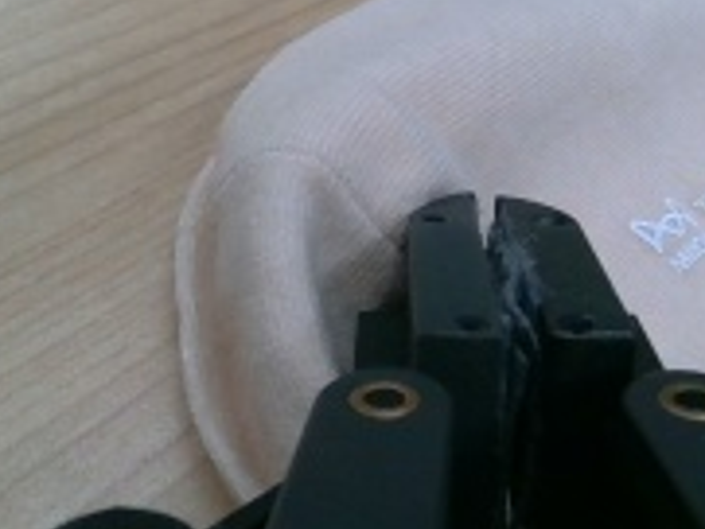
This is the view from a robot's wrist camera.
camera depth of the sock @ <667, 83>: 13.0 centimetres
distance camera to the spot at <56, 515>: 9.4 centimetres
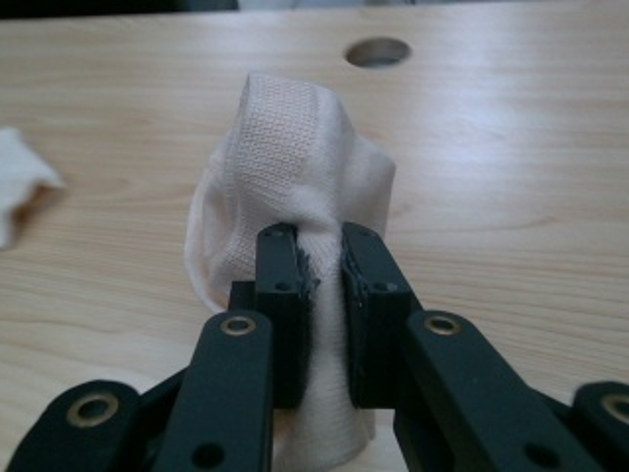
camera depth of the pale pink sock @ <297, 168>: 10.1 centimetres
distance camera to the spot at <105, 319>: 19.2 centimetres
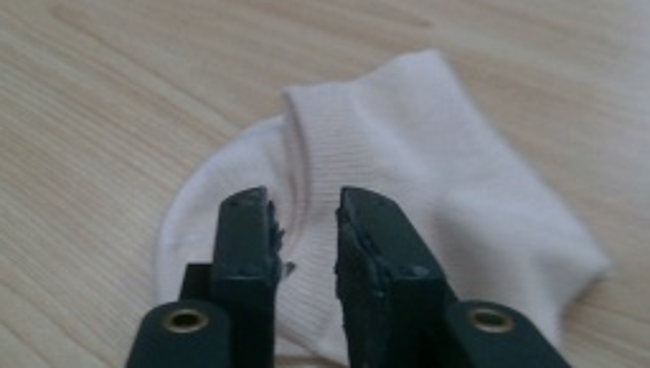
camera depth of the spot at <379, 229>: 8.8 centimetres
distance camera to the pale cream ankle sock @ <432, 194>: 13.7 centimetres
